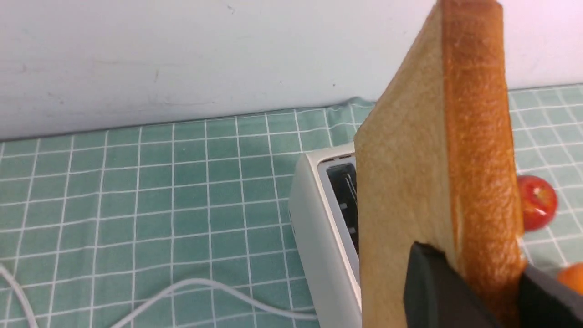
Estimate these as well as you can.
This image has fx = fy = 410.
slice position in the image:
x=409, y=182
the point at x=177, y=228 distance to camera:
0.538 metres
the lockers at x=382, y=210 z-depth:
can't see any lockers
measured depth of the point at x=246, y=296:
0.501 metres
